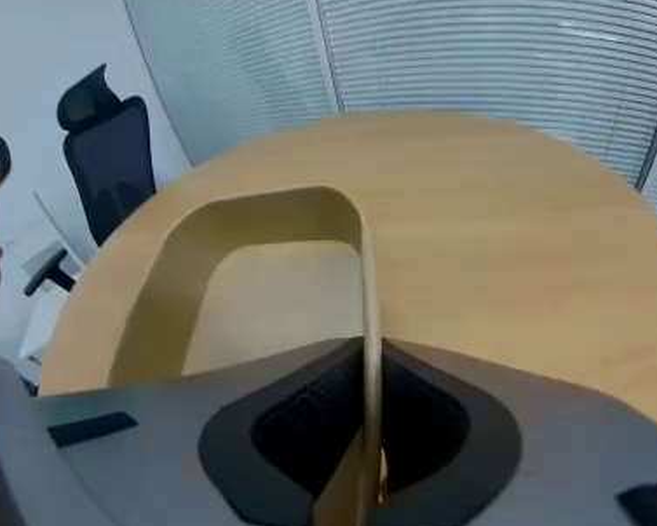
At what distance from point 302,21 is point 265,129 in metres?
0.469

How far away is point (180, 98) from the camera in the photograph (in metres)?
1.050

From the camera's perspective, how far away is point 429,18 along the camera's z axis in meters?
0.433

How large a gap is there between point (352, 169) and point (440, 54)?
41.1cm

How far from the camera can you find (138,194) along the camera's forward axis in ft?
2.688

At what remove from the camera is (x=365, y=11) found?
0.485 m

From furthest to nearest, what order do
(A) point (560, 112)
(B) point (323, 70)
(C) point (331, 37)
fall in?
(B) point (323, 70)
(C) point (331, 37)
(A) point (560, 112)

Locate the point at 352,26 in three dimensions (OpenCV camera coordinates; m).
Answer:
(0.042, -0.634, 0.533)

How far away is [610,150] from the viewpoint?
0.437 m

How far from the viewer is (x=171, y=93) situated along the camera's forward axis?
104.8 centimetres

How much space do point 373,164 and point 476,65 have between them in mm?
404

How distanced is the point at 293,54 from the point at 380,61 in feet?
0.975

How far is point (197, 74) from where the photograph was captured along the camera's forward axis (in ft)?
2.935

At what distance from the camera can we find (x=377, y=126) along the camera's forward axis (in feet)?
2.115

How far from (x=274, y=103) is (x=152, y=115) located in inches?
31.04

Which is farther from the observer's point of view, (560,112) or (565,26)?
(560,112)

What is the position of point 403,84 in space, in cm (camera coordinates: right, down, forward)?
(20.1, -50.1, 60.7)

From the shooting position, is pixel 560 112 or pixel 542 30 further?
pixel 560 112

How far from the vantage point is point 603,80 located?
32.3 cm

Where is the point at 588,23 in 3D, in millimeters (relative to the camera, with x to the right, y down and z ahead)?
(575, -513, 250)

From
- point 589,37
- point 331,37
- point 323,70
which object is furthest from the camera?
point 323,70

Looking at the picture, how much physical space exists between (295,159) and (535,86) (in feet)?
2.161
